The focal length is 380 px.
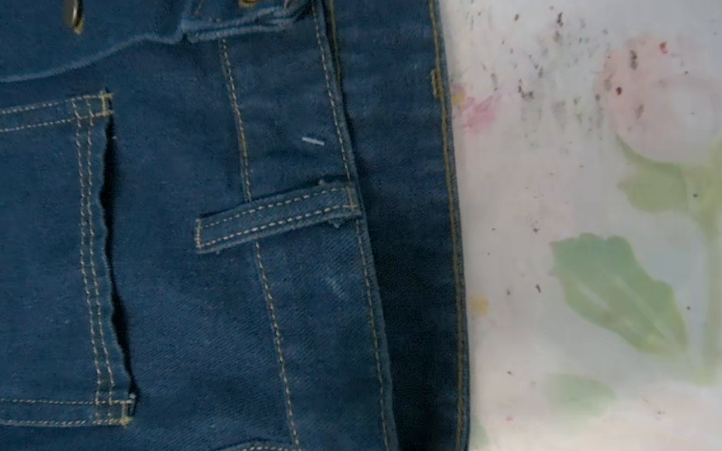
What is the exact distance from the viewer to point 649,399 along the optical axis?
0.131 meters

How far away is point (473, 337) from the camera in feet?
0.464

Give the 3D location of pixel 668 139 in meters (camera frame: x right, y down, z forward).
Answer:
(0.106, -0.027, 0.135)

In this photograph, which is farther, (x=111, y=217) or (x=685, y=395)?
(x=111, y=217)

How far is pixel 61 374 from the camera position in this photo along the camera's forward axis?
15.1 cm

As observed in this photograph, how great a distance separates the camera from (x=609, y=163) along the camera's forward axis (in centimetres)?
13.8

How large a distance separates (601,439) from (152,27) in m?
0.222

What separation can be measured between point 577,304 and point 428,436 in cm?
7.3

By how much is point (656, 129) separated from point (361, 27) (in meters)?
0.110

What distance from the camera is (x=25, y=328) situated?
0.504 ft

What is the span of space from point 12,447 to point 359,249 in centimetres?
17.3

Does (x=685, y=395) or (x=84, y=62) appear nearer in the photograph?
(x=685, y=395)

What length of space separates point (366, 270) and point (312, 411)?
54 mm

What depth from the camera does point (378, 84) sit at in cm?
14.8

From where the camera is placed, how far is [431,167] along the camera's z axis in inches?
5.75

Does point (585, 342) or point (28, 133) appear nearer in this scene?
point (585, 342)

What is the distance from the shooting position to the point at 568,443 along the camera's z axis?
0.441 feet

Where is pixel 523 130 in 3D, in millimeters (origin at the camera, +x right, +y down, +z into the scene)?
(60, -32, 143)

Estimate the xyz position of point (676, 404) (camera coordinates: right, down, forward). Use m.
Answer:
(0.111, 0.059, 0.130)

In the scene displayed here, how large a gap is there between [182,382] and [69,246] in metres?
0.070

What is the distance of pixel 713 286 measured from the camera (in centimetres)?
13.0
